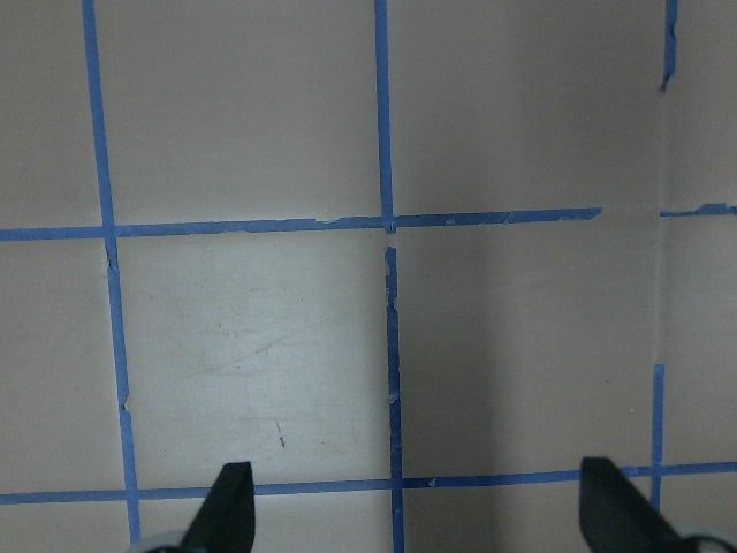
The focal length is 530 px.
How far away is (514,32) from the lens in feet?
1.467

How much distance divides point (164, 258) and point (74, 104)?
0.483ft

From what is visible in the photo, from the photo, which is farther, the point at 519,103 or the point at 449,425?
the point at 449,425

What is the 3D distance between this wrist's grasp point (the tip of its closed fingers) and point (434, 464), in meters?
0.351

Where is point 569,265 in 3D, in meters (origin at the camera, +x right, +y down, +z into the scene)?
(0.174, -0.012, 0.471)

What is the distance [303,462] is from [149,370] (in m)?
0.161

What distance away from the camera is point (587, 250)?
0.470 meters

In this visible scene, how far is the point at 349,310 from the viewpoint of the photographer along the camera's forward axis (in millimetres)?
472

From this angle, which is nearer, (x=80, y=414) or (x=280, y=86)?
(x=280, y=86)

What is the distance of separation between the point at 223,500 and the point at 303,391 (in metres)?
0.361

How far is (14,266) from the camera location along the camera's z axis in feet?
1.513

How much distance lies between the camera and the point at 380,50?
447mm

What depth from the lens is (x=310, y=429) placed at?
1.587 feet

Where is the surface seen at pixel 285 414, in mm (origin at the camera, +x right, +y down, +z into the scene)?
(-78, 122, 482)

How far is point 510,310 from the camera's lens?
1.558 feet

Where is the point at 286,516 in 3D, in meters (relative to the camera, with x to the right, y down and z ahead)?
(-0.079, 0.220, 0.493)

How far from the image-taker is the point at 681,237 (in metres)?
0.471

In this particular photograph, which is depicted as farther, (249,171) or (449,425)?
(449,425)

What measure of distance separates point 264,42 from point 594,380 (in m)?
0.412

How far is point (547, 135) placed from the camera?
1.502ft

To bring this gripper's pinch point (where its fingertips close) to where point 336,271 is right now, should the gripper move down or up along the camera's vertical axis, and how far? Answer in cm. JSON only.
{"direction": "up", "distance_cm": 6.4}

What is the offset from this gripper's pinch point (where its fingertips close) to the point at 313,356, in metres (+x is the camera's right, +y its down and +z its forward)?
(-0.064, 0.012, 0.316)

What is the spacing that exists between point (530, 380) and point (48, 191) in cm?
45.1

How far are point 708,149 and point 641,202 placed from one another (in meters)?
0.073

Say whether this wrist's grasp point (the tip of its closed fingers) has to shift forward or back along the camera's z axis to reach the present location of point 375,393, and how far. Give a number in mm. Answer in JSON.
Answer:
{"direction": "forward", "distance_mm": 321}
